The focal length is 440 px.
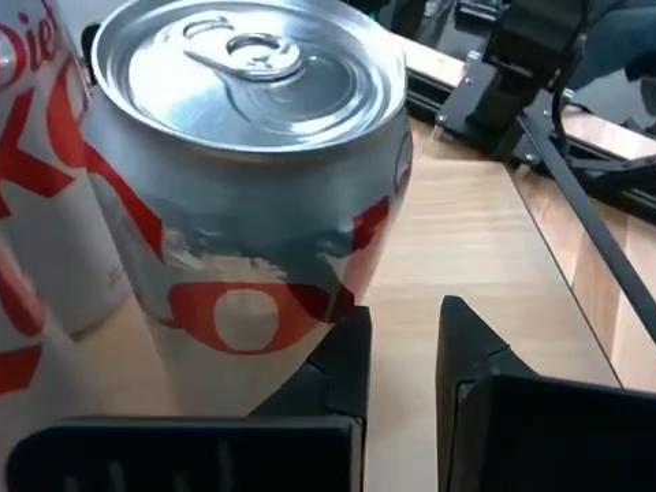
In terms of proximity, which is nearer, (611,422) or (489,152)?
(611,422)

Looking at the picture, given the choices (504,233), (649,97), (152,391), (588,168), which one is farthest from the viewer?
(649,97)

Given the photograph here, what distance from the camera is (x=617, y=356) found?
0.375 m

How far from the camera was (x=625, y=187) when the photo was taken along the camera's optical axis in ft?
1.601

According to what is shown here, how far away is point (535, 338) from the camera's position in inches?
7.88

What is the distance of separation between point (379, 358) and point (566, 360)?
86 millimetres

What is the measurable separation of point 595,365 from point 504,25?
0.360 meters

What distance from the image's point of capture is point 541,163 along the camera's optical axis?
0.513 meters

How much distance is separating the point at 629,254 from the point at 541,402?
509 millimetres

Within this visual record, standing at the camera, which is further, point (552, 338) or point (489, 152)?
point (489, 152)

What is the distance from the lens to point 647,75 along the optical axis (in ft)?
5.051

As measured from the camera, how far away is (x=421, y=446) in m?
0.164

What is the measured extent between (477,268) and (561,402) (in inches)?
7.42

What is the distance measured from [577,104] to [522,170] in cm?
20.0

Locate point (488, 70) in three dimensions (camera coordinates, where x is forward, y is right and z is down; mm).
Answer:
(583, 211, -231)

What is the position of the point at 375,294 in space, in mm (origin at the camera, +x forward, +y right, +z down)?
(202, 21, 22)

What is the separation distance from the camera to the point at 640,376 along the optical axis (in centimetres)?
36.6

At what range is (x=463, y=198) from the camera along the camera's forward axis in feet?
0.825

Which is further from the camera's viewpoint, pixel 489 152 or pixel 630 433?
pixel 489 152

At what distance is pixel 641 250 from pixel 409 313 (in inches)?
15.69

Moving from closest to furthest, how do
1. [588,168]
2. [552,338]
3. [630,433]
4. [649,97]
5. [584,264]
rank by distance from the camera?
1. [630,433]
2. [552,338]
3. [584,264]
4. [588,168]
5. [649,97]

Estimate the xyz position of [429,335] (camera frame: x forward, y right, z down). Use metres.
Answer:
(0.193, 0.044, 0.039)

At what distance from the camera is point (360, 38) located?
11.3 cm
